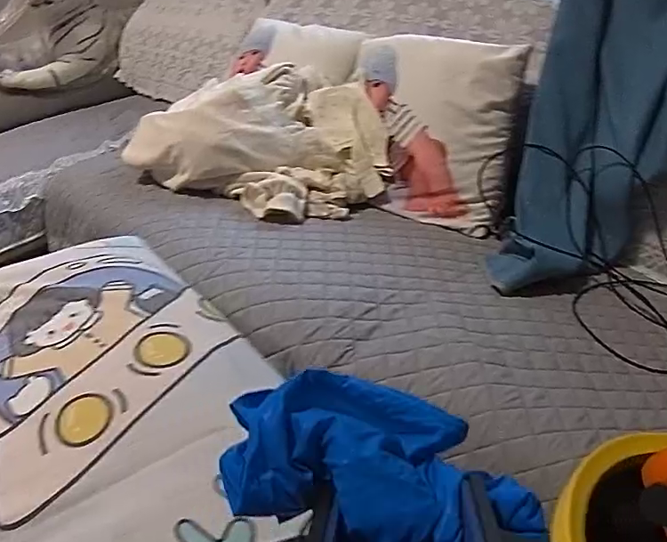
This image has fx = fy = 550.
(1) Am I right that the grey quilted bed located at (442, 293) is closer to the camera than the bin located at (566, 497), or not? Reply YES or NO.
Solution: NO
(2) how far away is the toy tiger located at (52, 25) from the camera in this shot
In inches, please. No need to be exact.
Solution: around 68 in
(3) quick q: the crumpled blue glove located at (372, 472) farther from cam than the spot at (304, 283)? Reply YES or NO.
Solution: NO
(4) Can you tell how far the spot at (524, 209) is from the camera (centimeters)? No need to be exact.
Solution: around 92 cm
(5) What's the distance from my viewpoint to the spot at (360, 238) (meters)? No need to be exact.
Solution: around 0.92 m
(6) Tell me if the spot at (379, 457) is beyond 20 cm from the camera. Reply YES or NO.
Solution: NO
